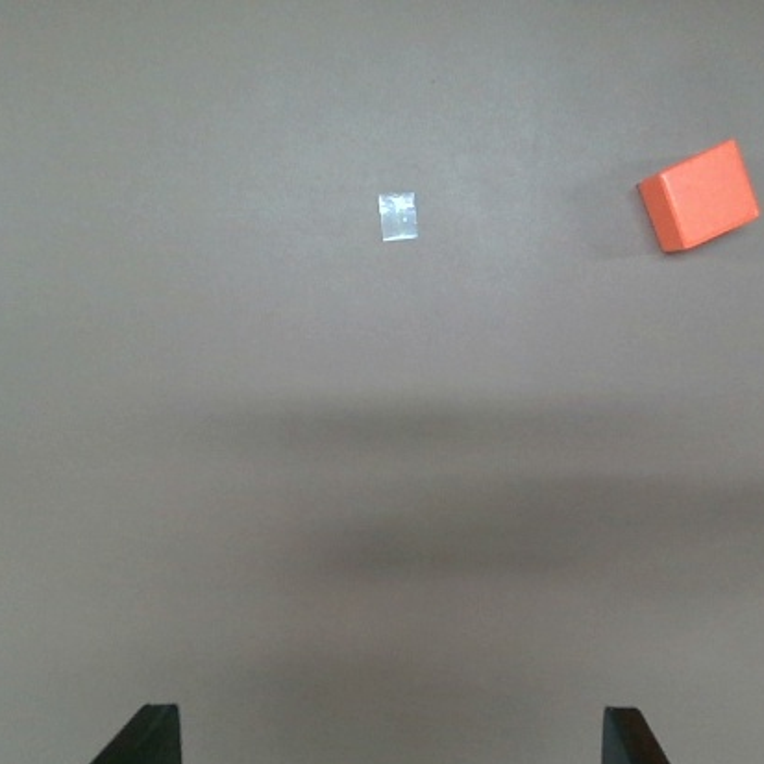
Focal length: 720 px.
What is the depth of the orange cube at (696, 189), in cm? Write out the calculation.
Actual size ~ 4.9 cm
Opposite edges: (684, 161), (716, 236)
Size in pixels = sqrt((716 - 684)**2 + (236 - 161)**2) = 82 px
Depth = focal length * actual size / size in pixels = 720 * 4.9 / 82 = 43.0 cm
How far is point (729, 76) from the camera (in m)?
0.458
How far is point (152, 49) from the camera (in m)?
0.455
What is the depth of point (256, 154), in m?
0.470
